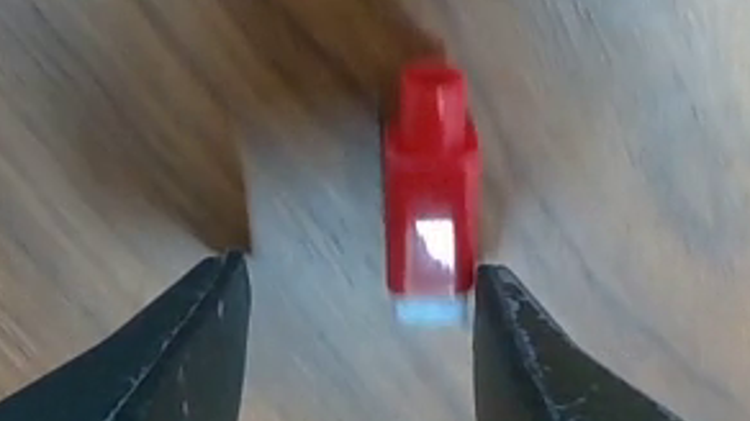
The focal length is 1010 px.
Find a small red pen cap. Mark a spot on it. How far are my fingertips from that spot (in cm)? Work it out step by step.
Where the fingertips would meet: at (356, 284), depth ≈ 14.8 cm
Small red pen cap: at (432, 150), depth ≈ 13.7 cm
Forward = object depth − fingertip depth = 13.7 − 14.8 = -1.1 cm
Right of the fingertips ≈ 1.1 cm
Down from the fingertips ≈ -2.0 cm
Total distance = √(forward² + right² + down²) = √((-1.1)² + 1.1² + (-2.0)²) = 2.5 cm
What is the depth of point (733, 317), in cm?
16.4
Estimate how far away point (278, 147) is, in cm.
14.7
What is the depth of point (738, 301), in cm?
16.2
